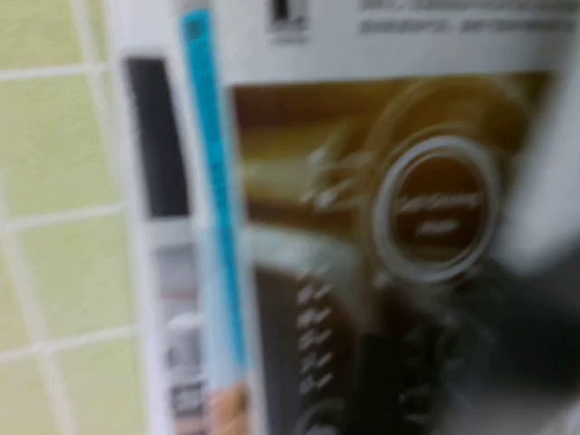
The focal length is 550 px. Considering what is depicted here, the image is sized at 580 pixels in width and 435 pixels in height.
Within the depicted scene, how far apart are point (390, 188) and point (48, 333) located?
14.8 centimetres

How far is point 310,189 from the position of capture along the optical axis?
0.119 meters

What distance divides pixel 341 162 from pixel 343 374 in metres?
0.054

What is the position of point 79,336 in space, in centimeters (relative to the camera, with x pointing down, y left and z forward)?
(4.3, 7.8, 21.0)

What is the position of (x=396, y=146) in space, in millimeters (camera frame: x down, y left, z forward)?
(-17, -25, 121)

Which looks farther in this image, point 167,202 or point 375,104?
point 167,202

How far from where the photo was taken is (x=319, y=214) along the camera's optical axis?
0.399 feet

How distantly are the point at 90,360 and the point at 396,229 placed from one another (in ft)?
0.468

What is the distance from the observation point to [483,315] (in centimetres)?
14.2

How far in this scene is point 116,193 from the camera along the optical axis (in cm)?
19.9

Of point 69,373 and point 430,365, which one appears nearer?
point 430,365

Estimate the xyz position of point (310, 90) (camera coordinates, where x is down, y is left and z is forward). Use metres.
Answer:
(-0.028, -0.006, 0.112)

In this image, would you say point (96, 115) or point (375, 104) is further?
point (96, 115)

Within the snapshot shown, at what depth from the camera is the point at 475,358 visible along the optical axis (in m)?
0.144

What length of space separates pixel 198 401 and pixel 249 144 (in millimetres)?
107

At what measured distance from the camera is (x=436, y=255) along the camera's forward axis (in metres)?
0.134

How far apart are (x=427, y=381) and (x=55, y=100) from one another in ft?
0.483

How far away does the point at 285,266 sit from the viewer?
0.407ft

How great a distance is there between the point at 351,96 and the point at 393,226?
3.2cm

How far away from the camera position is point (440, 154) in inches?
4.93

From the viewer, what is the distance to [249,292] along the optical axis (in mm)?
123
